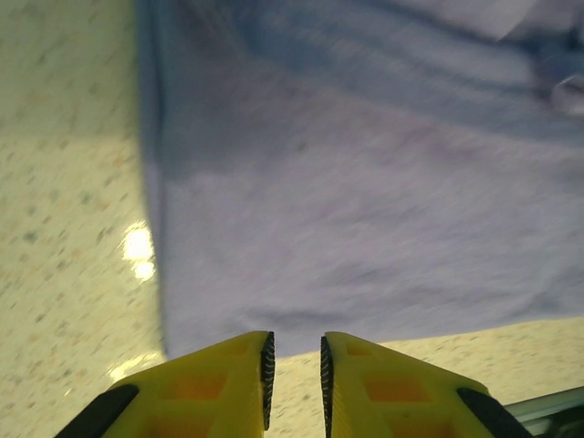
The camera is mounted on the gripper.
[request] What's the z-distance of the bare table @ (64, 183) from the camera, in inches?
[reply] Around 5.1 inches
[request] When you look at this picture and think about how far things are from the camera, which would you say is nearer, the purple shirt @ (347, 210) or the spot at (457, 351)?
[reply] The purple shirt @ (347, 210)
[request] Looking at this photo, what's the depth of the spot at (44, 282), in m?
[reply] Around 0.145 metres
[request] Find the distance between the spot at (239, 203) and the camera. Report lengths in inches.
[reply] Around 6.0 inches
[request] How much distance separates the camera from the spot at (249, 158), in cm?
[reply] Around 14.4 centimetres
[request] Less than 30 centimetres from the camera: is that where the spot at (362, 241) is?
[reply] Yes
